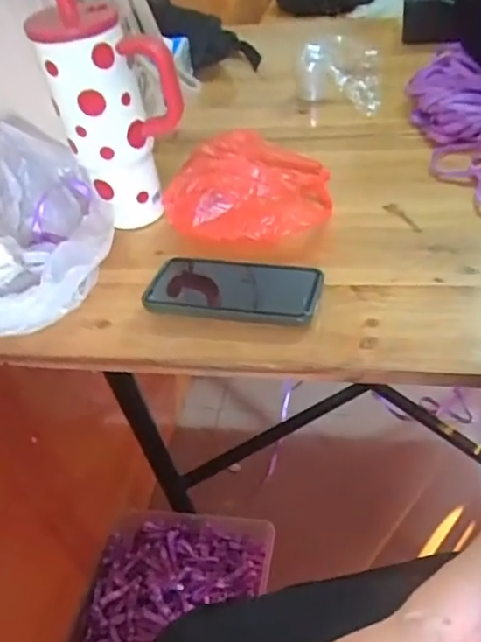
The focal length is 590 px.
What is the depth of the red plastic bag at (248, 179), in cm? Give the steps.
Edge pixels: (163, 196), (331, 197)
Real size ≈ 18.9 cm
Size in the image = √((331 - 163)² + (197 - 196)²) = 168 px
Distance = focal length × real size / size in the image = 590 × 18.9 / 168 = 66.4 cm
